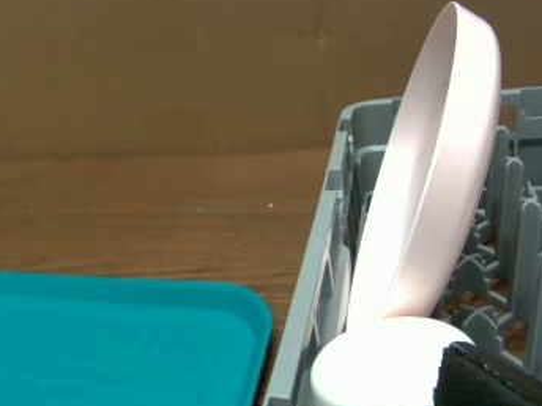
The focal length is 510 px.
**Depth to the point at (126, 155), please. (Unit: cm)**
The depth is 71.3 cm.

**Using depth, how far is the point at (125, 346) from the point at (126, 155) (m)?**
Just about 0.400 m.

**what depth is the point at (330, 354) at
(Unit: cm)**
Roughly 19.6 cm.

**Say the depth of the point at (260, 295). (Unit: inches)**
16.1 in or so.

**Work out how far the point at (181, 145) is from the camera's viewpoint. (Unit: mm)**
That's 686 mm.

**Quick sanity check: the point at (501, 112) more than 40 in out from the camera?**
no

